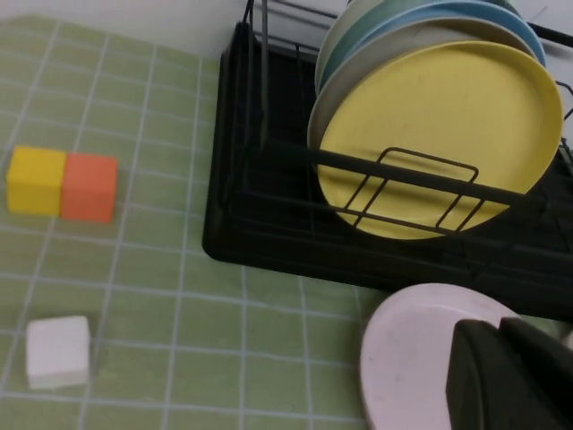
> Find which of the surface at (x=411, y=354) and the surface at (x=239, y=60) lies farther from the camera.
The surface at (x=239, y=60)
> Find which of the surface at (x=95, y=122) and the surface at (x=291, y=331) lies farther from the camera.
The surface at (x=95, y=122)
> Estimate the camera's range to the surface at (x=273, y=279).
Approx. 44.9 cm
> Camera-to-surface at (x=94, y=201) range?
Approx. 41.6 cm
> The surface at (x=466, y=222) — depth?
Approx. 43.2 cm
